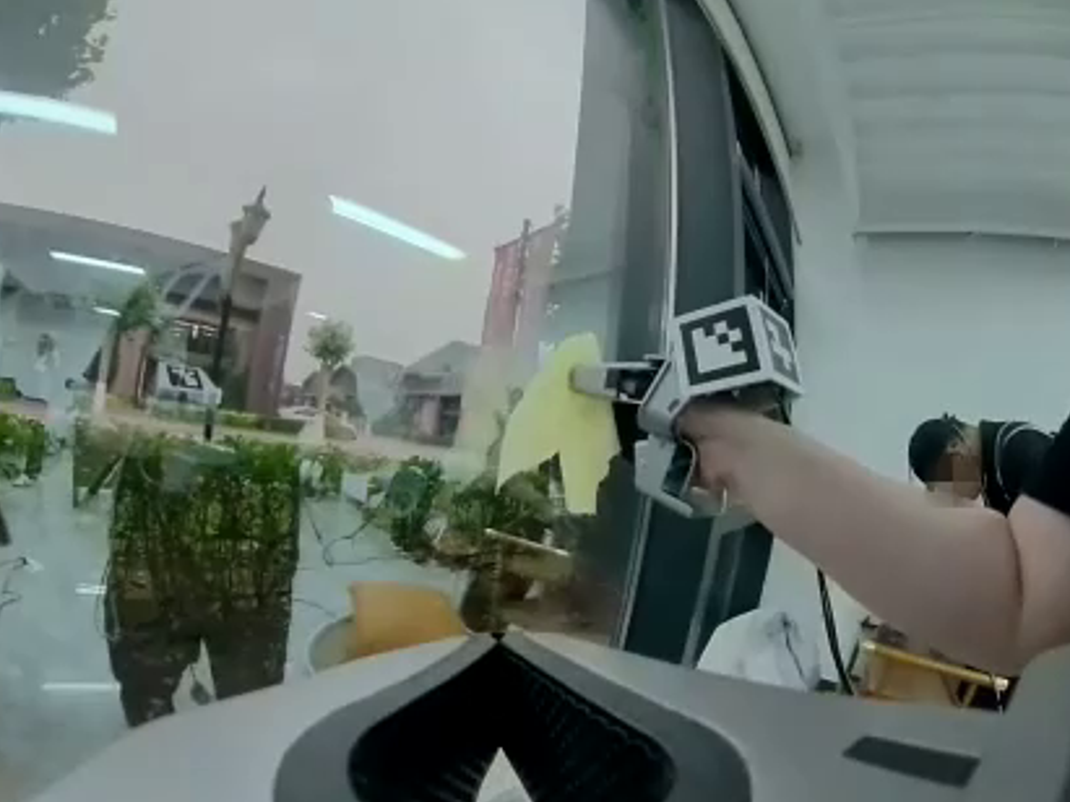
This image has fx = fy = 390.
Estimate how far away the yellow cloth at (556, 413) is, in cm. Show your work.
True size ≈ 10.0 cm
Edges: (522, 401), (615, 436)
Apparent size = √((615 − 522)² + (436 − 401)²) = 99 px
Distance = focal length × true size / apparent size = 390 × 10.0 / 99 = 39.4 cm
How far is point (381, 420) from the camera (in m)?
0.499
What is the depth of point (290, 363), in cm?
42.7
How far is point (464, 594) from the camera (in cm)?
56.8
